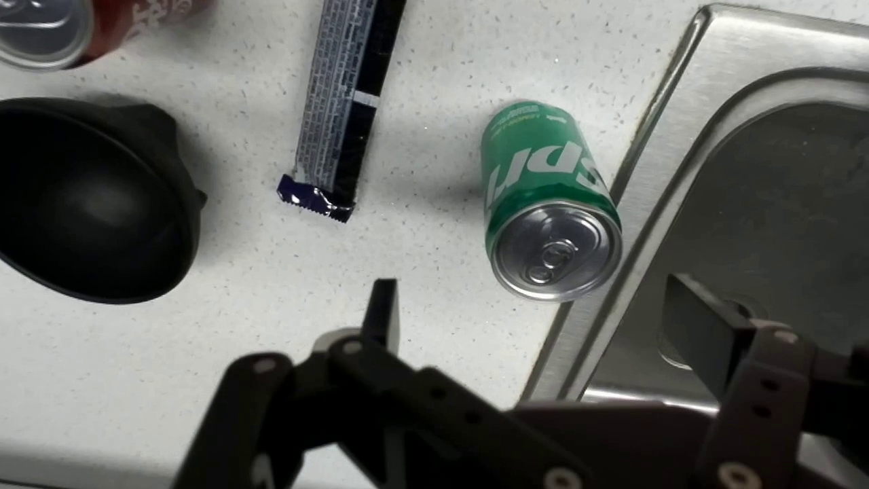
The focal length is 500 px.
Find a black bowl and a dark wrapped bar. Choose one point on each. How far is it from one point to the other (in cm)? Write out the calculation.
Black bowl: at (87, 204), depth: about 29.1 cm
Dark wrapped bar: at (339, 108), depth: about 26.0 cm
Difference across the image: about 16.0 cm
Depth difference = 29.1 - 26.0 = 3.1 cm
Distance = sqrt(difference across the image^2 + depth difference^2) = sqrt(16.0^2 + 3.1^2) = 16.3 cm
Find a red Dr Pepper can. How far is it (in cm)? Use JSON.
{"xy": [130, 30], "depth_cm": 18.5}
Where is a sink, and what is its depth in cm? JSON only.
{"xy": [781, 176], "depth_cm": 28.4}
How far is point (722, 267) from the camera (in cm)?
31.9
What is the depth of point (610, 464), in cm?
8.3
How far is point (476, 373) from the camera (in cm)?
39.0
